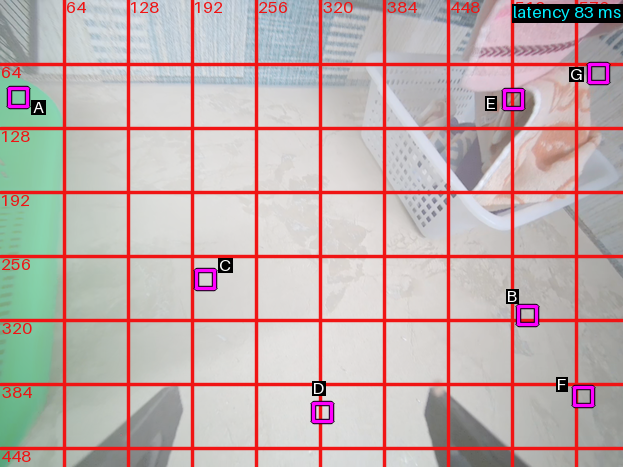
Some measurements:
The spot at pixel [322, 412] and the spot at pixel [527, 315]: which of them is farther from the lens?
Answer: The spot at pixel [527, 315].
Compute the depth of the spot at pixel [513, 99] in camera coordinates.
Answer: Approx. 9.8 inches.
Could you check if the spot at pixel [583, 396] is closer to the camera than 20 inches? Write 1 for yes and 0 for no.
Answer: 1
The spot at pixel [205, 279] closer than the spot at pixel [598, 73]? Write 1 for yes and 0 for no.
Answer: 1
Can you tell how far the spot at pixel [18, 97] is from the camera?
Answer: Approx. 6.9 inches.
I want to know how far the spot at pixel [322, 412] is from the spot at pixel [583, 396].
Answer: Approx. 12.9 inches.
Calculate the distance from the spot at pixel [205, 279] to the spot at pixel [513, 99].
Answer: Approx. 13.2 inches.
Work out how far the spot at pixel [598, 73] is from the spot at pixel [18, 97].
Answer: Approx. 31.7 inches.
